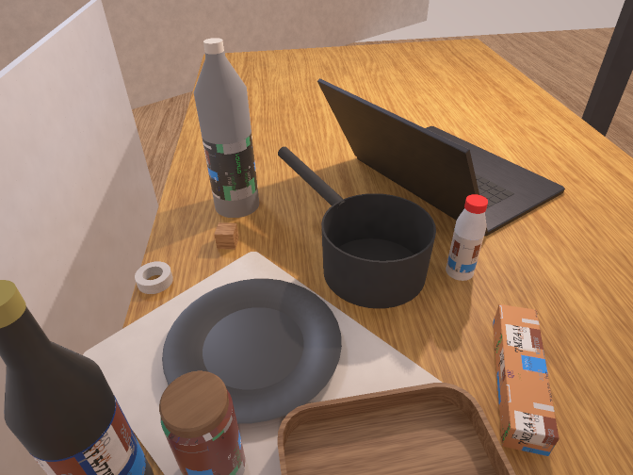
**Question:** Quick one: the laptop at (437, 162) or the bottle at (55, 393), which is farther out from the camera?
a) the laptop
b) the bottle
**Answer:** a

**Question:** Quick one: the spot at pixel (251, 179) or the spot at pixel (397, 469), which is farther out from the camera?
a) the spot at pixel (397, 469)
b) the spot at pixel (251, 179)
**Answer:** b

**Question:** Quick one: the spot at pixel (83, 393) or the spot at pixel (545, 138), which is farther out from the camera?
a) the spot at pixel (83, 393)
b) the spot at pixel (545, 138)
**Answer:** b

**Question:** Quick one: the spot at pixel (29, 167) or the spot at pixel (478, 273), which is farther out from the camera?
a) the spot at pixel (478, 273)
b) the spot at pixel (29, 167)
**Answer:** b

